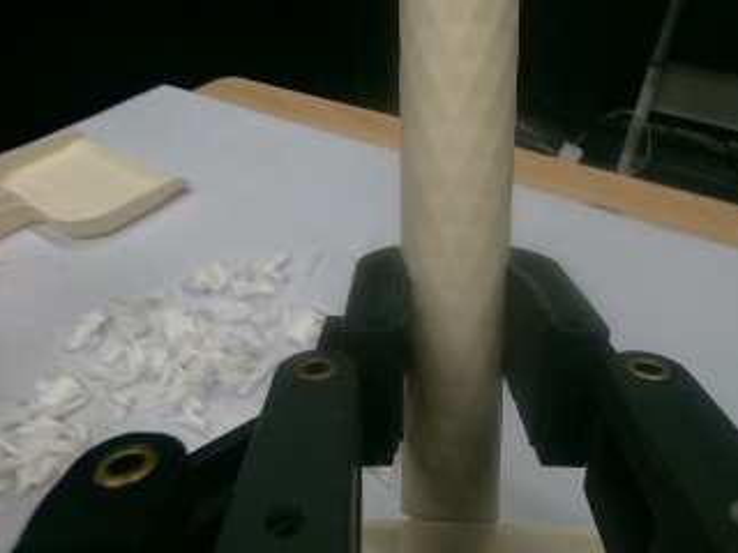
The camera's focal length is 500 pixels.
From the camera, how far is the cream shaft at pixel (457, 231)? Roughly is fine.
Close to 9 cm.
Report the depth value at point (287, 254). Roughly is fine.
38 cm or so.
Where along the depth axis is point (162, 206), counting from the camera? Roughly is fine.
Approximately 44 cm.
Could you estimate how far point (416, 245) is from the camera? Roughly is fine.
It's about 9 cm away.
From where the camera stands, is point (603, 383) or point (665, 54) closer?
Point (603, 383) sits closer.
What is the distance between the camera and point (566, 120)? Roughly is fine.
Roughly 165 cm from the viewpoint.
